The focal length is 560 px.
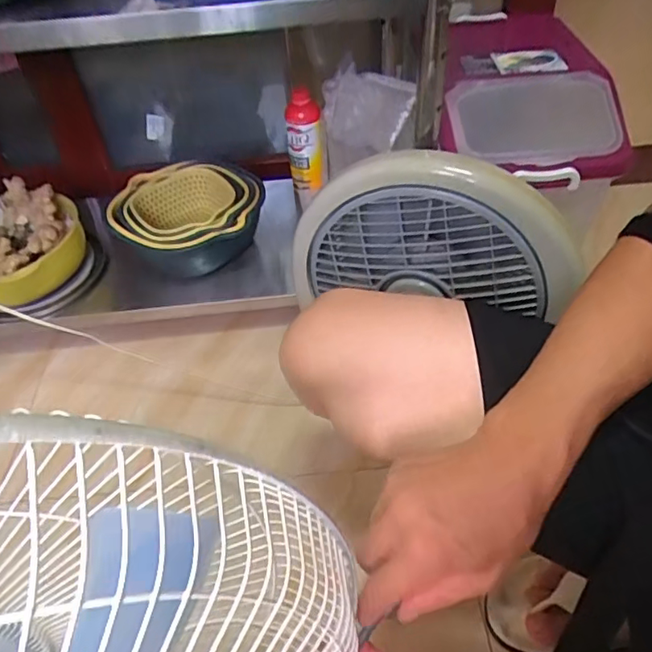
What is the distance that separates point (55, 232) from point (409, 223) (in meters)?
0.637

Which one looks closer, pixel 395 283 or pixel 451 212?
pixel 451 212

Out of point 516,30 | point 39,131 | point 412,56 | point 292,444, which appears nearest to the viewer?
point 292,444

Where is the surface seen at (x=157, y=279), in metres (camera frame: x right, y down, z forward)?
(-0.273, -0.075, 0.906)

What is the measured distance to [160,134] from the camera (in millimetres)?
1093

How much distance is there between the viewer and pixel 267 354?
0.916m

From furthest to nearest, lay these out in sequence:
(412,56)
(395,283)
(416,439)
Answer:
(412,56), (395,283), (416,439)

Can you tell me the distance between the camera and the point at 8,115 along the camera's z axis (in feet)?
3.535

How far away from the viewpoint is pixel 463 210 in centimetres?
58.3

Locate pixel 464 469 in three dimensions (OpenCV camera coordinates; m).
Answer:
(0.080, 0.083, 0.324)

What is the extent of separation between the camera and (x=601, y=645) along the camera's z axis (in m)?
0.423

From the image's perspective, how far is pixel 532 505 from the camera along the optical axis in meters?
0.317

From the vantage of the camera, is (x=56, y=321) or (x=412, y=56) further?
(x=412, y=56)

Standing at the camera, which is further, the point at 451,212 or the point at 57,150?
the point at 57,150

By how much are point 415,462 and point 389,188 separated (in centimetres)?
34.7

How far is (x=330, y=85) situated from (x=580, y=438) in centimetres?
71.4

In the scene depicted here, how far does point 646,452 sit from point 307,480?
0.433m

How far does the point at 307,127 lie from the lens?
3.189ft

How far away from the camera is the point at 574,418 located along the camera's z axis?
322mm

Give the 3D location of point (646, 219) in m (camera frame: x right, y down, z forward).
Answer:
(0.208, -0.069, 0.363)

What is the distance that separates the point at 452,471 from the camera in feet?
1.067

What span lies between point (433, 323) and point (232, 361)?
0.492m

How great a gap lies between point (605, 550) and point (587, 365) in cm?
15.8
